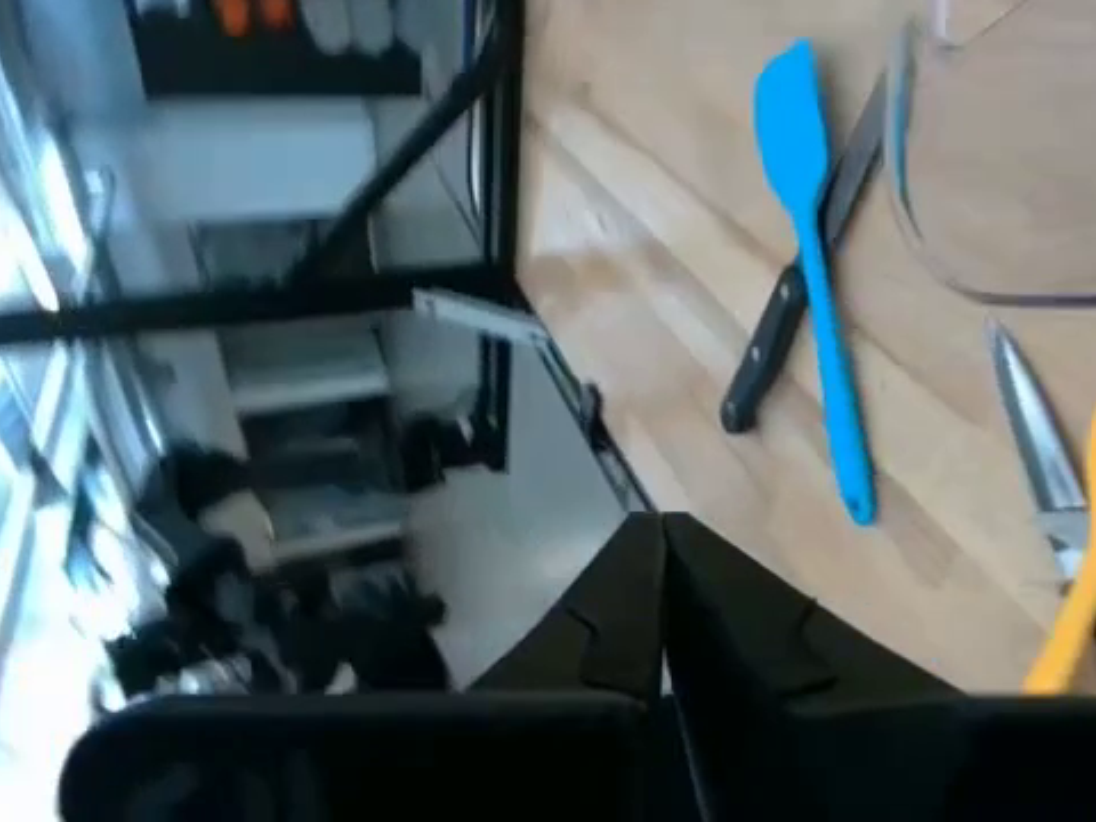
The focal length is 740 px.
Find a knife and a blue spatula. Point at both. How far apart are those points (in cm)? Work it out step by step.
Knife: at (779, 320), depth ~ 34.9 cm
Blue spatula: at (791, 126), depth ~ 31.3 cm
Offset in the image plane ~ 7.9 cm
Depth offset = 34.9 - 31.3 = 3.6 cm
Distance = sqrt(offset in the image plane**2 + depth offset**2) = sqrt(7.9**2 + 3.6**2) = 8.7 cm
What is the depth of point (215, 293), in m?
0.685
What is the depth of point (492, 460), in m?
0.930
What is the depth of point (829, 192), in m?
0.312
